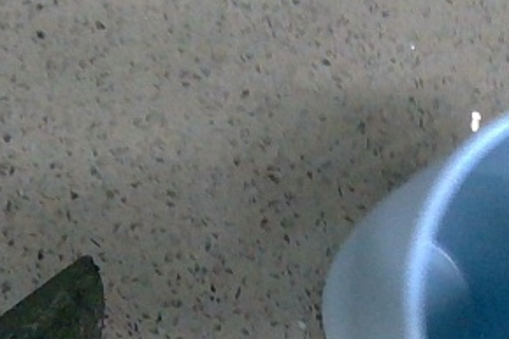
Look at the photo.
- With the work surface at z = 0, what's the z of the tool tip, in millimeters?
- 118 mm
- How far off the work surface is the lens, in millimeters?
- 217 mm
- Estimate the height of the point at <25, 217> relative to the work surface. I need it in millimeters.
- 0 mm
